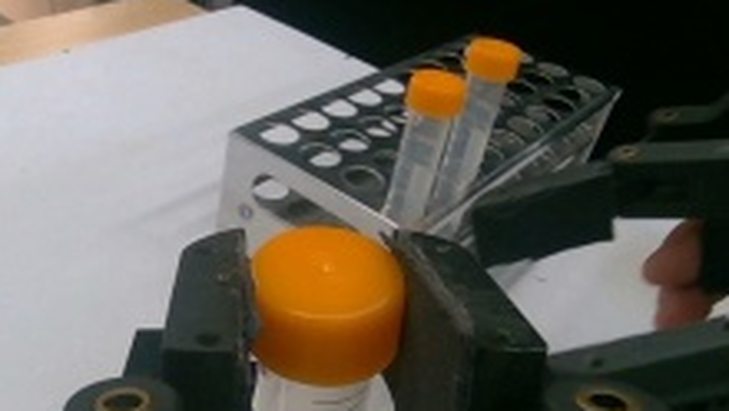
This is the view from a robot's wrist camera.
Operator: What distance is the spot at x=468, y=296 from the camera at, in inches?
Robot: roughly 3.5 in
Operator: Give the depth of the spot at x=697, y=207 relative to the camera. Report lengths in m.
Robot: roughly 0.218 m
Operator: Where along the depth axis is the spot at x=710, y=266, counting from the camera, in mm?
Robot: roughly 233 mm
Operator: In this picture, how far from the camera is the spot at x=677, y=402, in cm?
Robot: roughly 16.1 cm
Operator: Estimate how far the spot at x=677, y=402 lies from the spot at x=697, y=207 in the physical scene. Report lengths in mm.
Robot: roughly 75 mm
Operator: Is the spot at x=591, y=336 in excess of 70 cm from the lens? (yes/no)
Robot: no
